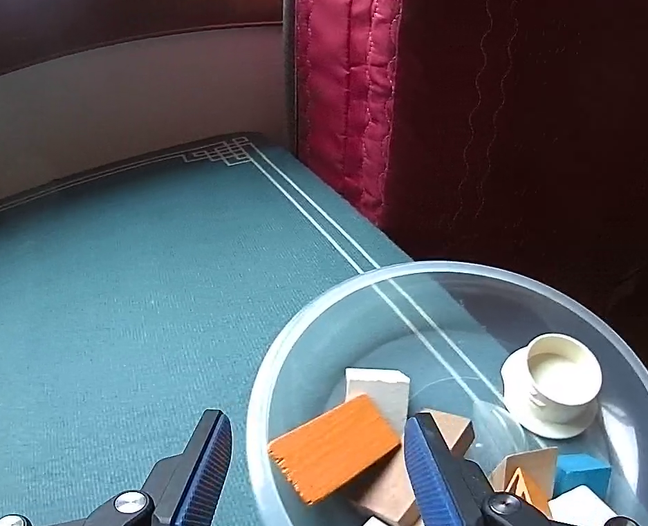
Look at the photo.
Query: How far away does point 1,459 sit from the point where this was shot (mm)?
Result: The depth is 165 millimetres.
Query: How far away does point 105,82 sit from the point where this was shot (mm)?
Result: The depth is 403 millimetres.
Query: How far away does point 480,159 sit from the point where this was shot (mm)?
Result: The depth is 343 millimetres.
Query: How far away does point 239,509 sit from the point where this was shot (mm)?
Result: The depth is 166 millimetres.
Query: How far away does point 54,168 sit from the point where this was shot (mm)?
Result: The depth is 424 millimetres.
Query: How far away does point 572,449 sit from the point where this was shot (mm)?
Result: The depth is 189 millimetres.
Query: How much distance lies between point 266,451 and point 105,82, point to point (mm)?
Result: About 436 millimetres, straight-line.
